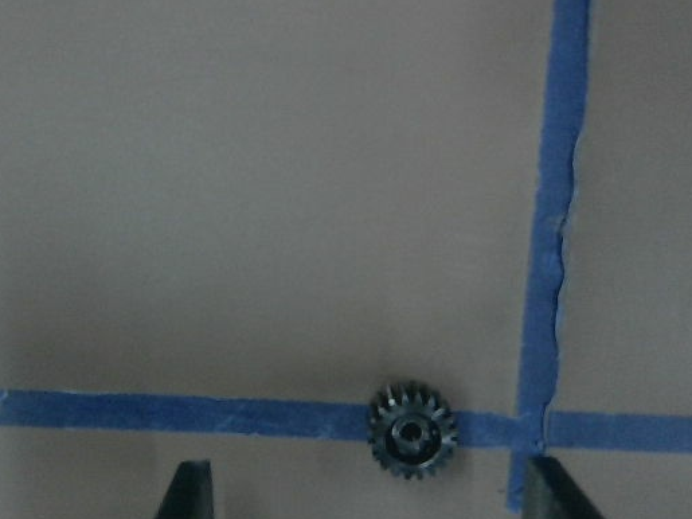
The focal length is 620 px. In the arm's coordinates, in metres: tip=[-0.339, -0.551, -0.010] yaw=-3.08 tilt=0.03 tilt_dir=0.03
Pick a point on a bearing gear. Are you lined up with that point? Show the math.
Bearing gear: pixel (410, 429)
Going straight down, the gripper lands at: (364, 474)
Gap right in the picture ≈ 0.012 m
Gap up in the picture ≈ 0.013 m
Picture right, in the arm's axes = (cos(yaw), sin(yaw)) = (cos(-3.08), sin(-3.08)) = (-0.998, -0.062)
Picture up, in the arm's axes = (-sin(yaw), cos(yaw)) = (0.062, -0.998)
Move = gap right × picture right + gap up × picture up = 0.012 × (-0.998, -0.062) + 0.013 × (0.062, -0.998) = (-0.011, -0.014) m
Target = tip + move = (-0.339, -0.551) + (-0.011, -0.014) = (-0.350, -0.565) m
Length of the move = √((-0.011)² + (-0.014)²) = 0.018 m
Lined up (within 0.02 m)? 0.018 < 0.02, so yes
